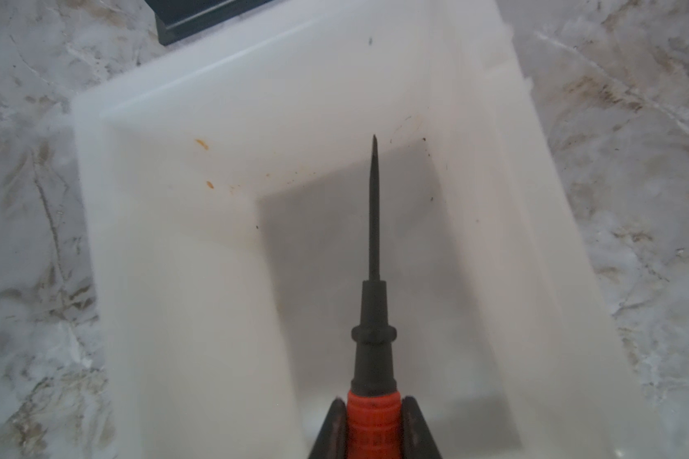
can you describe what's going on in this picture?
a pointed tool with a dark shaft and a red-orange handle is being held by dark gripper fingers over an open white bin. the bin has a few orange and dark specks inside but otherwise looks empty, and it sits on a marble-patterned surface. part of a dark grey object shows at the top edge.
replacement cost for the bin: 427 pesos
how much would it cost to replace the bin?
427 pesos
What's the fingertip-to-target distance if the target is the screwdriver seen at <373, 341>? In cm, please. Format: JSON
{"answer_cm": 2.9}
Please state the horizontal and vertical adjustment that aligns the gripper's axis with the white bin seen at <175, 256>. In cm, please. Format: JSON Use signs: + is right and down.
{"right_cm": -6.4, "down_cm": -4.7}
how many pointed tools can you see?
just one
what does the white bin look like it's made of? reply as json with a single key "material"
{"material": "plastic"}
